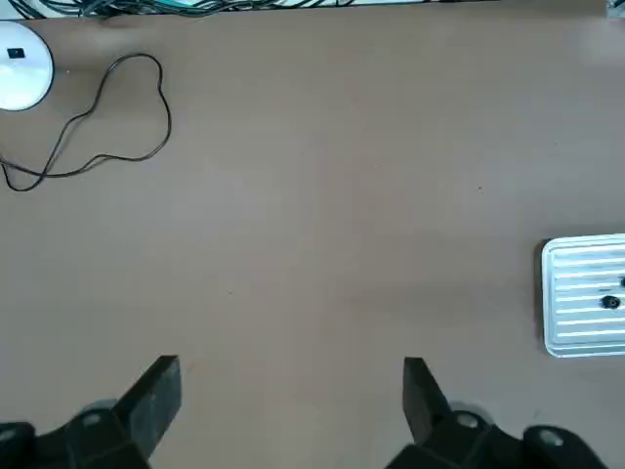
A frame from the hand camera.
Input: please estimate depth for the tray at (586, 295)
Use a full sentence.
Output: The camera depth at the tray at (586, 295) is 62.3 cm.
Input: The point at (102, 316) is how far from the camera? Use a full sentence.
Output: From the viewpoint of this photo, the point at (102, 316) is 65.8 cm away.
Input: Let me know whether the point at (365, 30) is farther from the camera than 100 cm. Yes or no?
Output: No.
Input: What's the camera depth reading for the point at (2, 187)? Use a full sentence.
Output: The camera depth at the point at (2, 187) is 65.1 cm.
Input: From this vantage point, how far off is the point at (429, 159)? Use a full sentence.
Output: Relative to the camera, the point at (429, 159) sits at a depth of 62.4 cm.
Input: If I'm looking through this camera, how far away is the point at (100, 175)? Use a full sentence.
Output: As far as I can tell, the point at (100, 175) is 64.5 cm from the camera.
